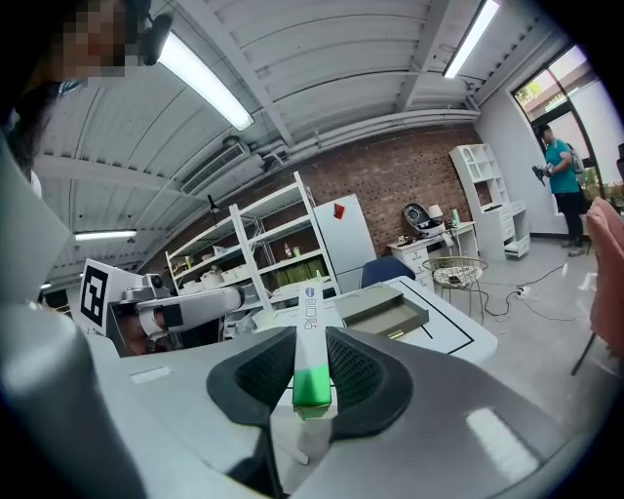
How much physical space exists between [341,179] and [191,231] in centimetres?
333.0

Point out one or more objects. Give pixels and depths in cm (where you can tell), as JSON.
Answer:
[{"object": "open box", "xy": [386, 315], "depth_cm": 45.4}, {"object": "carton", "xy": [310, 343]}]

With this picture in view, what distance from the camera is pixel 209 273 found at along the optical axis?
6.841 ft

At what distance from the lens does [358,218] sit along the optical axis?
162.0cm

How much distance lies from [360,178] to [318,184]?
67.3 cm

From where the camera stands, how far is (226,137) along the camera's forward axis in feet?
3.947

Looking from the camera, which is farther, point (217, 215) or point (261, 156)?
point (217, 215)

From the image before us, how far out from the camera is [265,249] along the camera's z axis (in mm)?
2431

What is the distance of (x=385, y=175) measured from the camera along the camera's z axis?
2.039 metres

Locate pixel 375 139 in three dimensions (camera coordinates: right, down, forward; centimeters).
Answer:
(104.0, -187.4, 198.3)

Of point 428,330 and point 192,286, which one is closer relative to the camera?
point 428,330

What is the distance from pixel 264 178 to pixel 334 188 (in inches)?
49.06

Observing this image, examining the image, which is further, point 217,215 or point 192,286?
point 217,215

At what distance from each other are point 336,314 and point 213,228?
2.140 m

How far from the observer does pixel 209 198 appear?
6.224ft

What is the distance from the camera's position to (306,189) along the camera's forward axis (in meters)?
2.071

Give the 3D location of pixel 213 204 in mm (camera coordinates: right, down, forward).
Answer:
(-1549, -755, 1971)

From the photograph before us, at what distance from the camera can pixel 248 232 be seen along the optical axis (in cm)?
249.1
